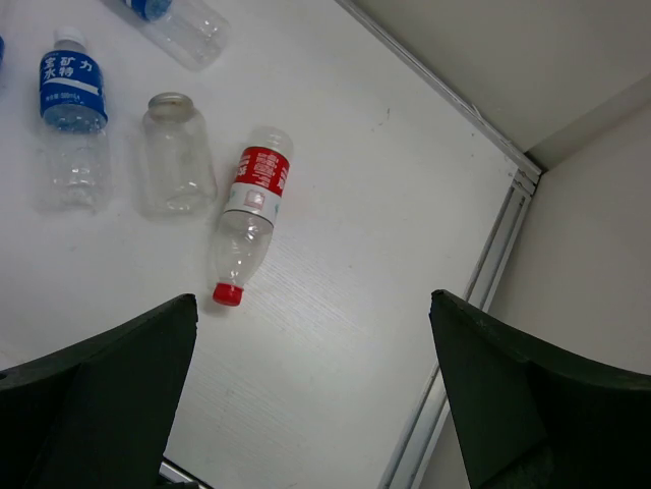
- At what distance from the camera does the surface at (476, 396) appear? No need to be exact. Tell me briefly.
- The estimated depth of the surface at (476, 396) from the camera is 103 mm.
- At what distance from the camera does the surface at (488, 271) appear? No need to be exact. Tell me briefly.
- The estimated depth of the surface at (488, 271) from the camera is 661 mm.
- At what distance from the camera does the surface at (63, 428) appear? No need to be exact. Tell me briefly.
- The estimated depth of the surface at (63, 428) from the camera is 74 mm.
